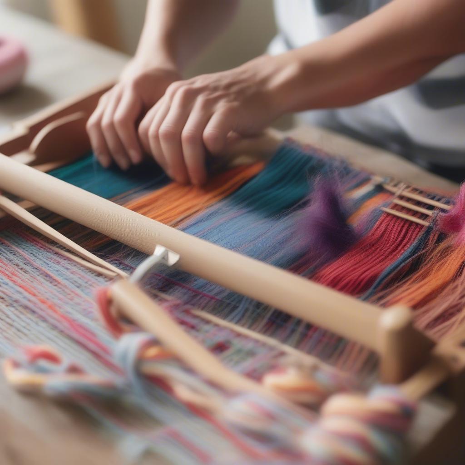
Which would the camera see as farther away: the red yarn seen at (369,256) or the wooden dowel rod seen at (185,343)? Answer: red yarn
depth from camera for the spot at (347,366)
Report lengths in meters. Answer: 0.677
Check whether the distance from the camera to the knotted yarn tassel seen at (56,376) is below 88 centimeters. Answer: Yes
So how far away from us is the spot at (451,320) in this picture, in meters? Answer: 0.712
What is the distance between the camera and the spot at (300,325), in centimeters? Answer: 71.9
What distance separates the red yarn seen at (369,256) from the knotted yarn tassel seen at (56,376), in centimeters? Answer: 27.9
